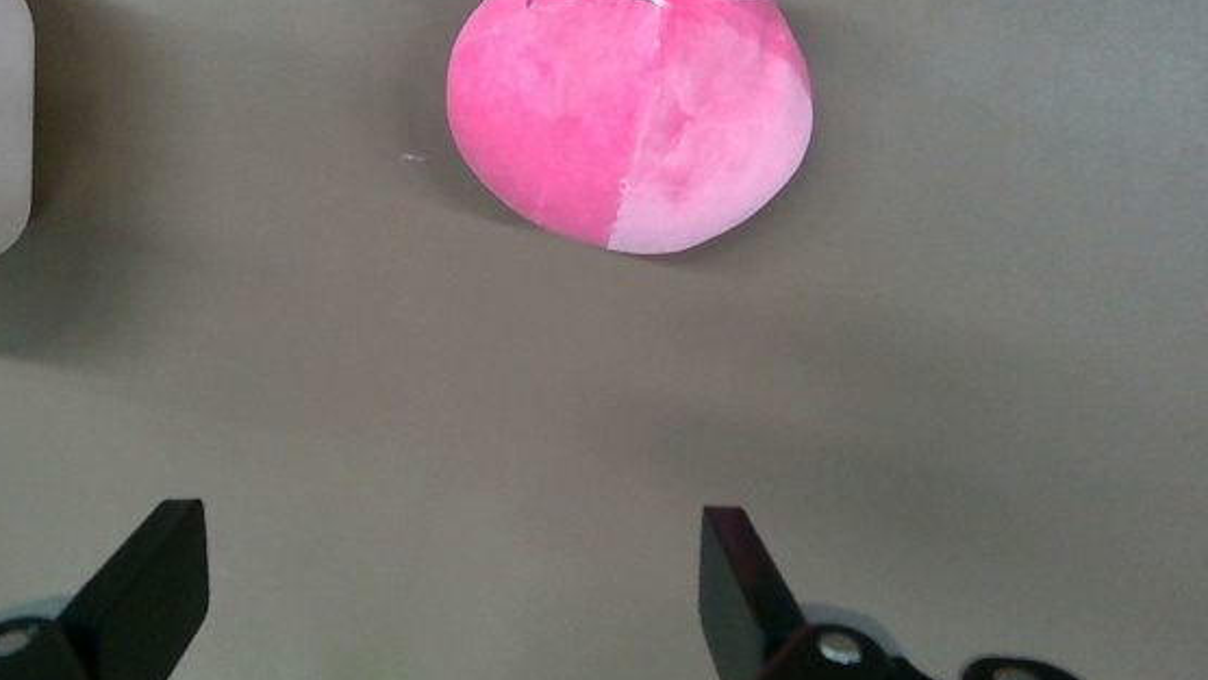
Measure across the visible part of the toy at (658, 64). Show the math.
Real span ≈ 17.5 cm
Endpoints: (450, 64), (802, 64)
Span in pixels = 802 - 450 = 352 px
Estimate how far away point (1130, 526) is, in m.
0.535
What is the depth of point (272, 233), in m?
0.547
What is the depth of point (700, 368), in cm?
54.0
